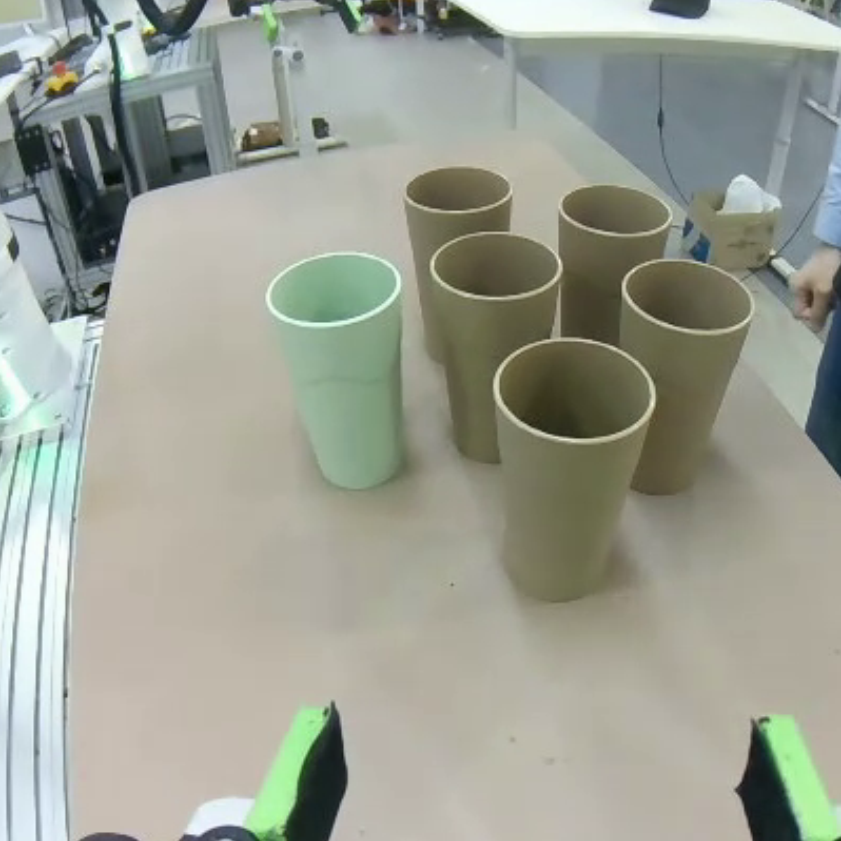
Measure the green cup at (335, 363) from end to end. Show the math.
Real size ≈ 17.0 cm
Opposite edges: (331, 254), (341, 485)
Size in pixels = √((341 - 331)² + (485 - 254)²) = 231 px
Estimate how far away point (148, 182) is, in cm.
239.4
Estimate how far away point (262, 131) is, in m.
3.253
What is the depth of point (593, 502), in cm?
41.2
